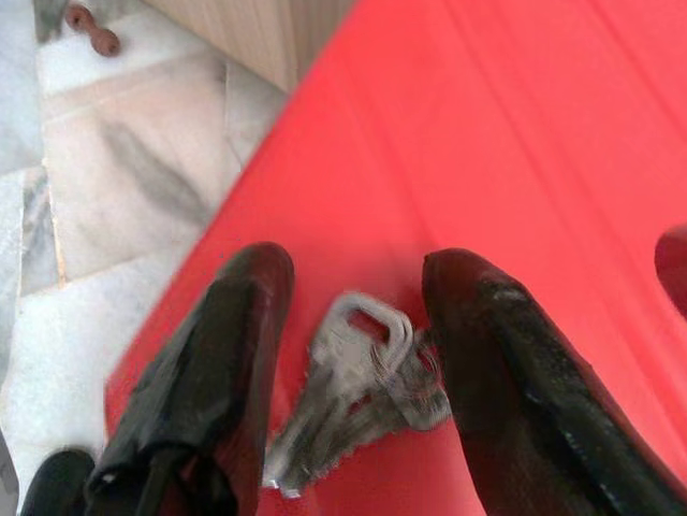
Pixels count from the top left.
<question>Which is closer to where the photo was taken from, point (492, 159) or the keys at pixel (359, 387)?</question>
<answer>the keys at pixel (359, 387)</answer>
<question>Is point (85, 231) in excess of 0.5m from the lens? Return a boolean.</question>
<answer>true</answer>
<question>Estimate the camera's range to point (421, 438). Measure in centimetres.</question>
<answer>approx. 9.9cm</answer>
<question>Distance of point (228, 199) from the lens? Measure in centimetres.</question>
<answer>approx. 12.7cm</answer>
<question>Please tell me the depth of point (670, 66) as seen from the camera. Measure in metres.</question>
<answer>approx. 0.129m</answer>
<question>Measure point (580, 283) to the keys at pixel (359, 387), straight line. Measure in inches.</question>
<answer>approx. 2.4in</answer>
